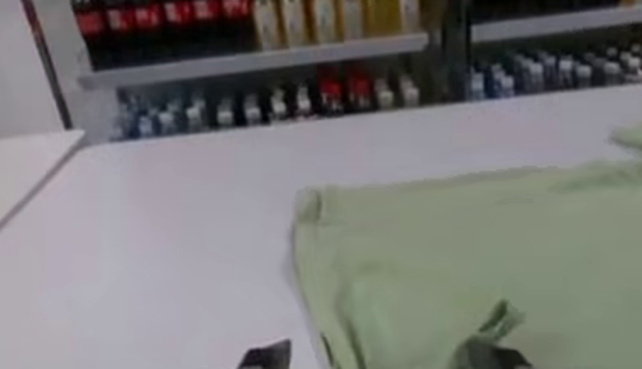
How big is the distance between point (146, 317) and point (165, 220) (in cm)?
13.8

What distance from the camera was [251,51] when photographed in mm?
1405

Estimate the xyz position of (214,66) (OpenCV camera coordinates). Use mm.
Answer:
(-258, -283, 1388)

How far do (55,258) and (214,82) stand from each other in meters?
1.258

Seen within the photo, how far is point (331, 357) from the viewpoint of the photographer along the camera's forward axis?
1.057 ft

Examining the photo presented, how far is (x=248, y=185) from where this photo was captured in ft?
1.814

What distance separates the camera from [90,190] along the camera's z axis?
584 millimetres

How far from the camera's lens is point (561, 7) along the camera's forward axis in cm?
143.7

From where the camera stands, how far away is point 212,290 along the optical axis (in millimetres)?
401

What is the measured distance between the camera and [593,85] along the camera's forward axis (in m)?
1.537

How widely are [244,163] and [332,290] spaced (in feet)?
0.879

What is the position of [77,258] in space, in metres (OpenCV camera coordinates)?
(-0.199, 0.061, 0.461)

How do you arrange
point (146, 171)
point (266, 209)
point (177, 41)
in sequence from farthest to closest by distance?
point (177, 41)
point (146, 171)
point (266, 209)

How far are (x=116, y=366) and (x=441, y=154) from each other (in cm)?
37.3

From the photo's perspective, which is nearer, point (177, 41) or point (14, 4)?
point (177, 41)

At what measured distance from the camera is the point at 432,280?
372 millimetres

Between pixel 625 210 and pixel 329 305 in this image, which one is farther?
pixel 625 210

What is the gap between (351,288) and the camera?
369mm

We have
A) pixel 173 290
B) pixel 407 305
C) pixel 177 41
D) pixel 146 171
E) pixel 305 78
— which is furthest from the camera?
pixel 305 78

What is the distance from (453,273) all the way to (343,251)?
84 mm

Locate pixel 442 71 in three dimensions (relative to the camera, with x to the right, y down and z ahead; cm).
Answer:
(30.5, -27.8, 139.1)

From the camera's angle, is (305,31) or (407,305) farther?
(305,31)

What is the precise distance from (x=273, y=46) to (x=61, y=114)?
1.727 ft
